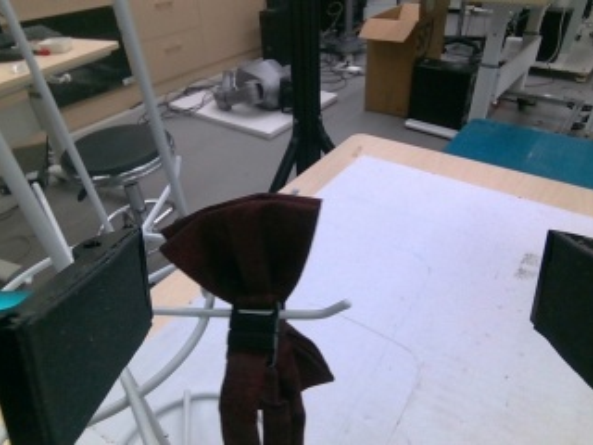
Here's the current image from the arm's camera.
Need the closer of point <239, 132> and point <299, 45> to the camera. Point <299, 45>
So how far away from us is point <189, 104> in this picture? 2.63m
Measure the straight-line distance from point <508, 171> to point <239, 132>. 1.83m
Give me the depth of point <529, 325>. 0.40m
Is it point <208, 82> or point <508, 171> that's farther from the camera? Point <208, 82>
